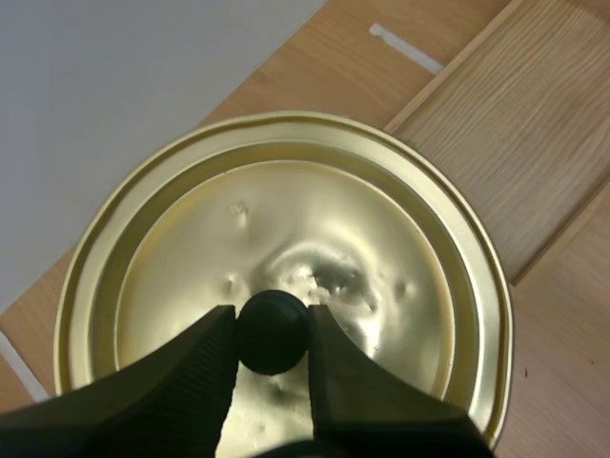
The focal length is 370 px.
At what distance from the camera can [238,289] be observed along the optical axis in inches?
5.74

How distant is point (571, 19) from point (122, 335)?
16.28 inches

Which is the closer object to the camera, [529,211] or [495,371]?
[495,371]

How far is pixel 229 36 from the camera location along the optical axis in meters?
0.37

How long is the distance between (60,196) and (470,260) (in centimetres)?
37.0

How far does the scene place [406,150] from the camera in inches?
5.52

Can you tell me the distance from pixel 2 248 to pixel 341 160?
362 millimetres

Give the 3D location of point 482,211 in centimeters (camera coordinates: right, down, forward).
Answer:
(13.4, -1.3, 28.9)

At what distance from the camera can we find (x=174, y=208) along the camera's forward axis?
0.505ft

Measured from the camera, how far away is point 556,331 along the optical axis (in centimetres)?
26.7

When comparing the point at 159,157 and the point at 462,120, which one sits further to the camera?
the point at 462,120

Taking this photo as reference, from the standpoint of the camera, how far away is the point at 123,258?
0.15 metres

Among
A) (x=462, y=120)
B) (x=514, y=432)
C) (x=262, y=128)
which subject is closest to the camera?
(x=262, y=128)

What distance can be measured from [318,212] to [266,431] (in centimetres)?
8.5

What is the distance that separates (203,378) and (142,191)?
0.09 metres

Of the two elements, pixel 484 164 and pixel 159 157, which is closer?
pixel 159 157

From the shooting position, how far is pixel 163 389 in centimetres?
6.9

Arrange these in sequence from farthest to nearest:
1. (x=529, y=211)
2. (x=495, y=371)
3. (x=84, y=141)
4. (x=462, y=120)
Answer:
1. (x=84, y=141)
2. (x=462, y=120)
3. (x=529, y=211)
4. (x=495, y=371)

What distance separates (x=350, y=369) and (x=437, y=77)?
0.29 m

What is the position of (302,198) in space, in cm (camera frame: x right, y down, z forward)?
(-0.4, -1.2, 14.9)

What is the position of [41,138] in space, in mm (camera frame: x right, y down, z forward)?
(-277, -91, 376)

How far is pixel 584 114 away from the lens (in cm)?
29.7

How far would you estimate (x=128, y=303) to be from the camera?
0.492ft
